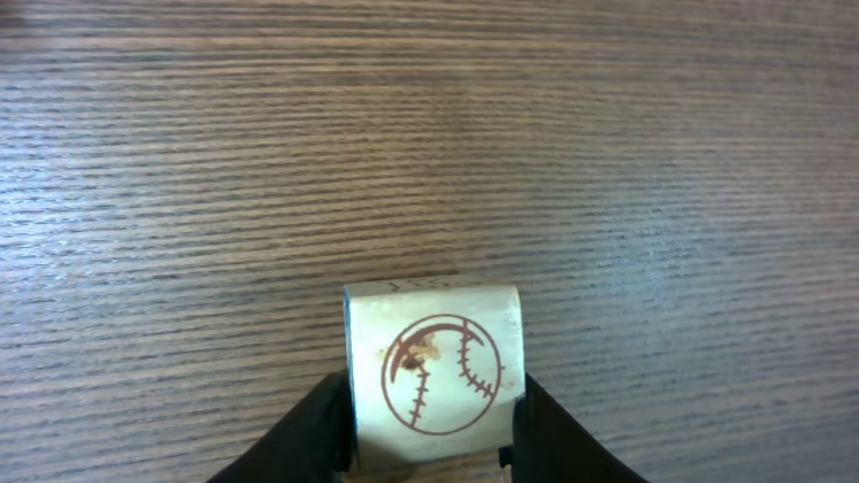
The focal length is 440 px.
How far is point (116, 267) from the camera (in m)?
0.090
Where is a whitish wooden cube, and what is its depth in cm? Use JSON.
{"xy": [434, 328], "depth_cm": 7.7}
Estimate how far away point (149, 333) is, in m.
0.092
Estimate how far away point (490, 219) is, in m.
0.110
